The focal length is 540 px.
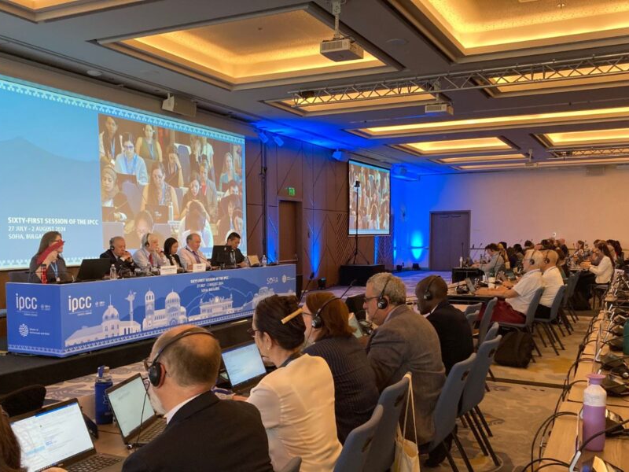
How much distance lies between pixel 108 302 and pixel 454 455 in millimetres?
3763

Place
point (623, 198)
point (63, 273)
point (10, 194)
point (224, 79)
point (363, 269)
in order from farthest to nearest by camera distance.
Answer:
1. point (623, 198)
2. point (363, 269)
3. point (224, 79)
4. point (10, 194)
5. point (63, 273)

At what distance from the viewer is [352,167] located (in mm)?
14459

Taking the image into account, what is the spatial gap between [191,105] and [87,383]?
485 cm

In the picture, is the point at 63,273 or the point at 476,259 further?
the point at 476,259

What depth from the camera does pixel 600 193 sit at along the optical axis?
1674cm

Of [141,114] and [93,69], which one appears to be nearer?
[93,69]

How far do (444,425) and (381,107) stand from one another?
7.06 metres

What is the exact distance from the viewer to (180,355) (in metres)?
1.60

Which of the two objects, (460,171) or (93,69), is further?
(460,171)

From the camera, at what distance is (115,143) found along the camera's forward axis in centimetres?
798

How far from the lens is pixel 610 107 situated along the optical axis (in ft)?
29.6

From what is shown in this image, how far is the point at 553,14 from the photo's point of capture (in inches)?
244

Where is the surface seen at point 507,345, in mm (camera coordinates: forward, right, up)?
(6170, 2221, -1262)

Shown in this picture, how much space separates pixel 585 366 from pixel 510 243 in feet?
51.9

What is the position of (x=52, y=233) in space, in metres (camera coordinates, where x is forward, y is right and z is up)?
(5.85, -2.78, 0.03)

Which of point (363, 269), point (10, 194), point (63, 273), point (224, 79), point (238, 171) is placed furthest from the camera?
point (363, 269)

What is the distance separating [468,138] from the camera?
1168 cm

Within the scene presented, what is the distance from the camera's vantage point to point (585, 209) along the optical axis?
55.4 ft

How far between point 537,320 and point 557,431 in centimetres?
502

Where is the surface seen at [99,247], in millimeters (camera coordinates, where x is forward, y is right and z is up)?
(7698, -3009, -160)

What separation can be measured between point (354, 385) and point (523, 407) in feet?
9.87

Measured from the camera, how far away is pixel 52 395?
190 inches
